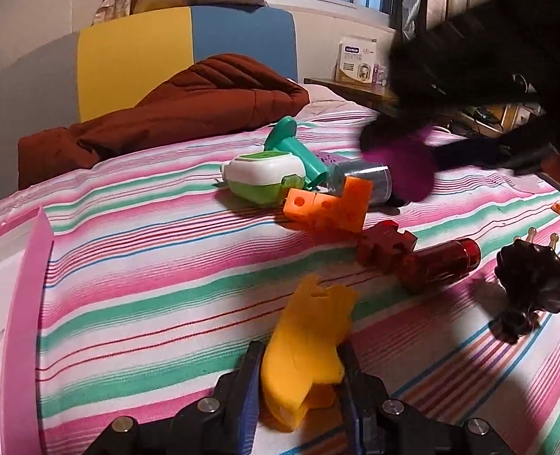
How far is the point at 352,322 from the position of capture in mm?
139

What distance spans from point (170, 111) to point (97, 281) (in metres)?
0.305

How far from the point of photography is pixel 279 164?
8.33 inches

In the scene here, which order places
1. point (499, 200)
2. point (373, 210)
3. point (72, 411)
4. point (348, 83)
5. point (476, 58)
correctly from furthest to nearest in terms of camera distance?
point (348, 83) > point (499, 200) > point (373, 210) > point (72, 411) > point (476, 58)

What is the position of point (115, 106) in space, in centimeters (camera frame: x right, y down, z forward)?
(-50.0, -39.0, 72.4)

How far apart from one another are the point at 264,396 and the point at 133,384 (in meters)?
0.062

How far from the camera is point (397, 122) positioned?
118mm

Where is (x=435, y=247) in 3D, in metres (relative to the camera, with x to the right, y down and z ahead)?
(0.100, 0.010, 0.165)

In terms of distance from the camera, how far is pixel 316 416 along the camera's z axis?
9.5cm

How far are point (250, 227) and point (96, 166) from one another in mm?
288

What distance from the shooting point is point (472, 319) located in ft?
0.454

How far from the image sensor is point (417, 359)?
11.8 cm

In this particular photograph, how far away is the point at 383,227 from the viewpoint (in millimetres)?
195

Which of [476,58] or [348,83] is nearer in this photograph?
[476,58]

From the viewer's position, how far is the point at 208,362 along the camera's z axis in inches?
4.58

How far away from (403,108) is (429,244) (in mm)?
140

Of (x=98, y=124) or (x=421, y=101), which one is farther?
(x=98, y=124)

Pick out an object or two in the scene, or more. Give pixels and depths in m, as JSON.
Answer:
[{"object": "yellow-blue headboard", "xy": [189, 51], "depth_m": 0.763}]
